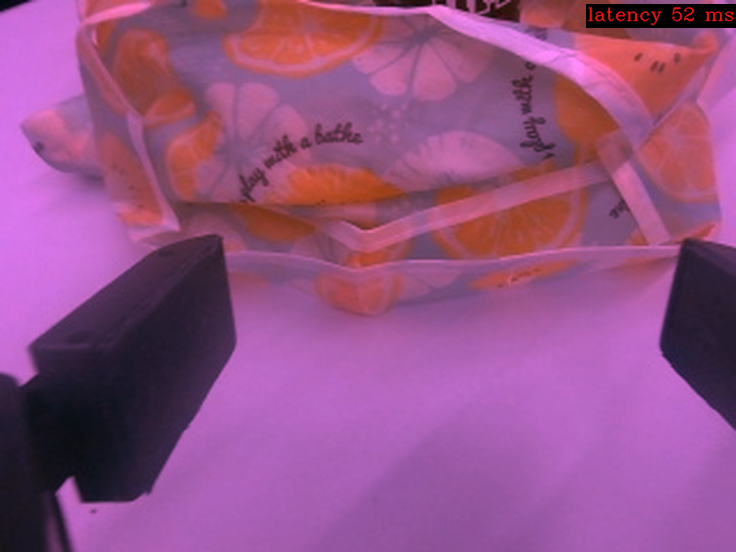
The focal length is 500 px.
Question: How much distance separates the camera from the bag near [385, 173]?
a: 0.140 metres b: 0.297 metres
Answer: a

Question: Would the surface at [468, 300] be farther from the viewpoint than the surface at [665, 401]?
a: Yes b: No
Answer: a

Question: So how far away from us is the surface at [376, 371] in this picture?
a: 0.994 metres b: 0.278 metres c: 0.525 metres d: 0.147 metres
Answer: d

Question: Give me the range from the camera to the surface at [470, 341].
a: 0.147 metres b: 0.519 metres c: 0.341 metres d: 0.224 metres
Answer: a

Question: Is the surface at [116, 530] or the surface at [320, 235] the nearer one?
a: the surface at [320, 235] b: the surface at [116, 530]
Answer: b

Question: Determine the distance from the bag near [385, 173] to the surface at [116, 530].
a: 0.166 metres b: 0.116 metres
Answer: b

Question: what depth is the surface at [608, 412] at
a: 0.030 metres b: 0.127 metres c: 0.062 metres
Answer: b

